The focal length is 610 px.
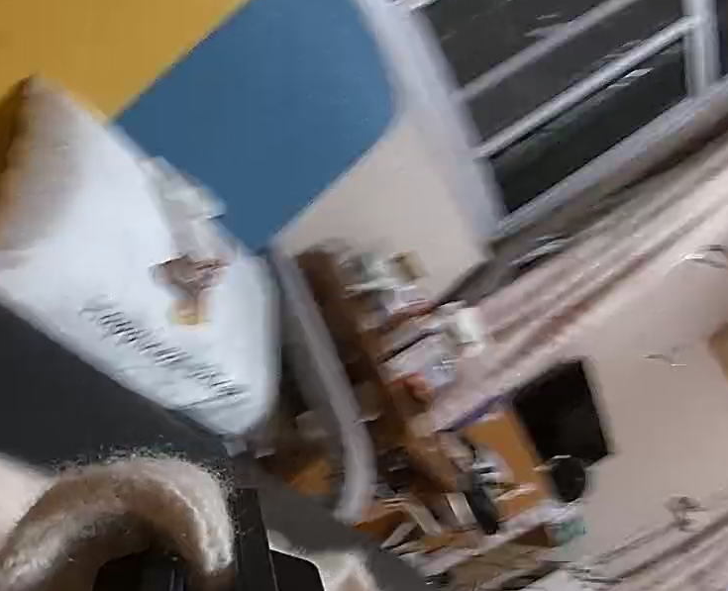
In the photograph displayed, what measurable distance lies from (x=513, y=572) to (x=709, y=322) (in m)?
1.67

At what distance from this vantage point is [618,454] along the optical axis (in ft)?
9.78

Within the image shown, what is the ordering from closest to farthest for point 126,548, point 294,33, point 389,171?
point 126,548 < point 294,33 < point 389,171

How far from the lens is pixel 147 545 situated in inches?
3.79

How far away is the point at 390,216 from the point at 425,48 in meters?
0.43

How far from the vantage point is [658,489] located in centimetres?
285.1

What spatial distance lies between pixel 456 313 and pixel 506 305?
0.24m

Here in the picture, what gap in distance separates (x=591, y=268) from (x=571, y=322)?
176mm

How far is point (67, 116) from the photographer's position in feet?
2.07

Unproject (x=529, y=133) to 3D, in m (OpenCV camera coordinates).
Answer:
(0.483, -0.453, 1.648)

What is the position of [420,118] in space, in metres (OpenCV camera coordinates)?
(0.147, -0.417, 1.413)

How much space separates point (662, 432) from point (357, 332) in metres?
2.39

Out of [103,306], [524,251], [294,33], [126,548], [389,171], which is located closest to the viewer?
[126,548]

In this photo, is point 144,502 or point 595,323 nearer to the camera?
point 144,502

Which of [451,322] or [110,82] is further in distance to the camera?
[451,322]

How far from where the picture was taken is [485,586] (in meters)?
2.79

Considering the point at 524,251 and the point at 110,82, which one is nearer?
the point at 110,82

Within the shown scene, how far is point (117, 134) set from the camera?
0.74 metres

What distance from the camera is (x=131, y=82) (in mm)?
715

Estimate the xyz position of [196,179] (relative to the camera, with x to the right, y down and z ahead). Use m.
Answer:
(-0.239, -0.172, 0.859)

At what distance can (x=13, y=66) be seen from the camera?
24.14 inches

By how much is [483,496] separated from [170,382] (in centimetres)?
147.5

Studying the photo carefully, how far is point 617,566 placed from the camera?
2.73 meters
